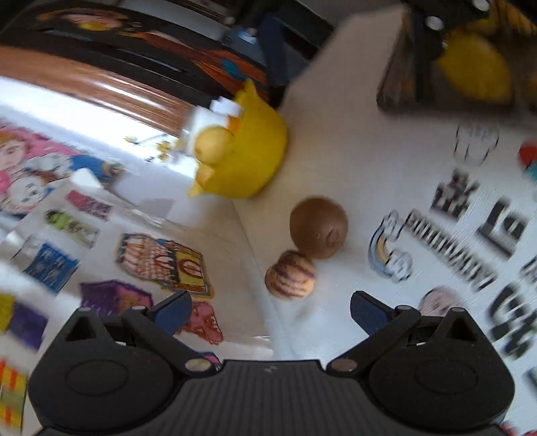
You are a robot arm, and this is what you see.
If a robot told to pick up whichever of the pale yellow fruit at [211, 147] or the round brown fruit at [318, 223] is on the right grabbed the wrong one, which did it grab?
=> the pale yellow fruit
After turning the printed photo 180 degrees, which side of the pale yellow fruit at [211, 147] is the round brown fruit at [318, 223] on, right or left?
=> left
When handing tools across in bottom-to-top image order, which of the striped fruit at [289, 279] or the pale yellow fruit at [211, 147] passes over last?
=> the pale yellow fruit
